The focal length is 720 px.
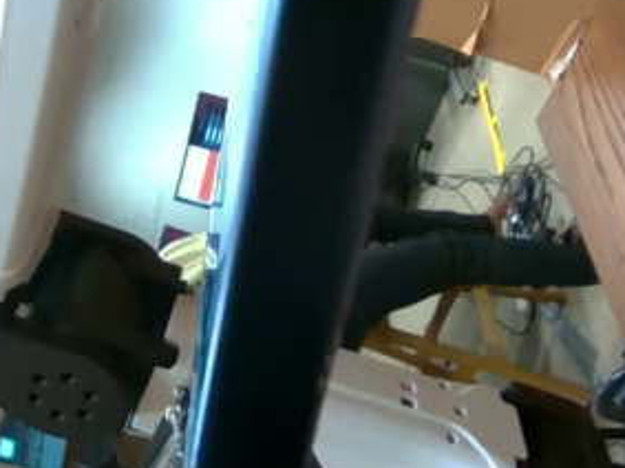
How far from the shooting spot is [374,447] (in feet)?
1.209

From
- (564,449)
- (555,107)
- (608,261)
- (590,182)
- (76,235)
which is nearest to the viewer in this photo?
(76,235)

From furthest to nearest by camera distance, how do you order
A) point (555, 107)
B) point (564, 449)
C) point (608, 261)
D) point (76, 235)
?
point (555, 107), point (608, 261), point (564, 449), point (76, 235)

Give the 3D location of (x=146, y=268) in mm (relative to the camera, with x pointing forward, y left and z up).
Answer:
(374, 88, -18)

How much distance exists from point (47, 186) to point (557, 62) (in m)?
0.698

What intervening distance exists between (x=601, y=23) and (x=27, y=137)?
679 mm

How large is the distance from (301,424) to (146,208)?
4899 mm

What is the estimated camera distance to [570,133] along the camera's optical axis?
0.776 metres

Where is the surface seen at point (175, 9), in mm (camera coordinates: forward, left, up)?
(4297, 849, 1387)

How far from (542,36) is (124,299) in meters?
0.641

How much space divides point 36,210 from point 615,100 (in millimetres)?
589

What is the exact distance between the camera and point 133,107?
455.3 cm

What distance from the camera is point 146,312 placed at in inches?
14.33

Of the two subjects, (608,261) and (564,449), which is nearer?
(564,449)

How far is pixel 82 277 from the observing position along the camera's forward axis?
0.350 meters

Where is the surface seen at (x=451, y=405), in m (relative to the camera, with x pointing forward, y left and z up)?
(0.393, -0.072, -0.090)

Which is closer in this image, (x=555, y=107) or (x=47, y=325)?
(x=47, y=325)

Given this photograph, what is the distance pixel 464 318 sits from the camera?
3240 millimetres

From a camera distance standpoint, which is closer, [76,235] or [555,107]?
[76,235]

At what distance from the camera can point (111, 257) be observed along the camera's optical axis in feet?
1.209

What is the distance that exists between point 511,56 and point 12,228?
68.6 centimetres

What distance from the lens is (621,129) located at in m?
0.682

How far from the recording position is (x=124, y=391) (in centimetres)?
32.3
